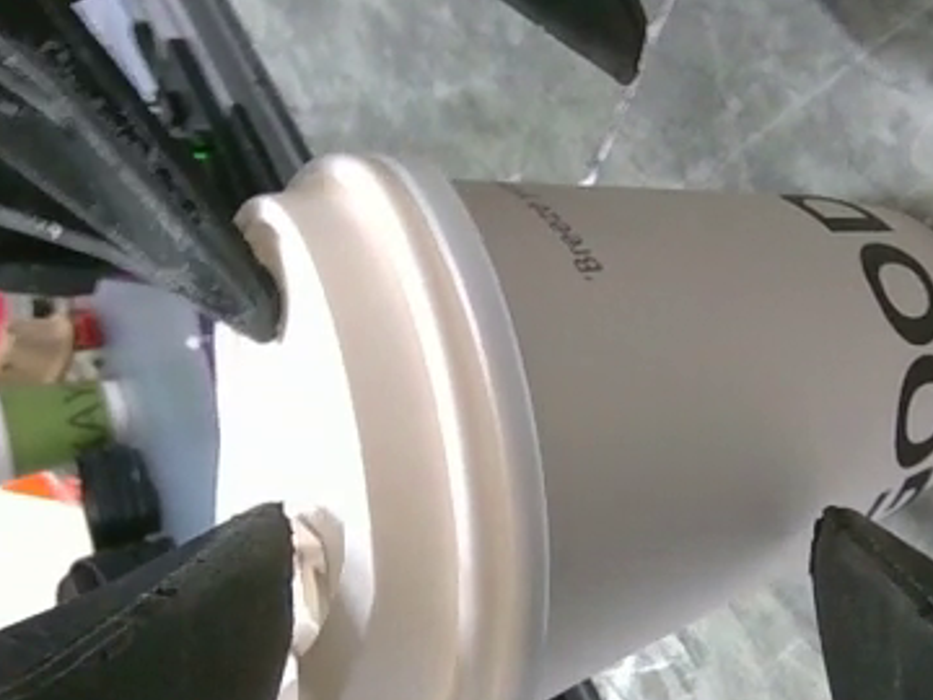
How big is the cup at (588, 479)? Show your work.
Real size ≈ 11.6 cm
Edge pixels: (222, 448), (903, 507)
Apparent size = sqrt((903 - 222)^2 + (507 - 448)^2) = 684 px
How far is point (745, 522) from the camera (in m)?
0.14
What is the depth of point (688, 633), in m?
0.28
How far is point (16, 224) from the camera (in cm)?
15.4
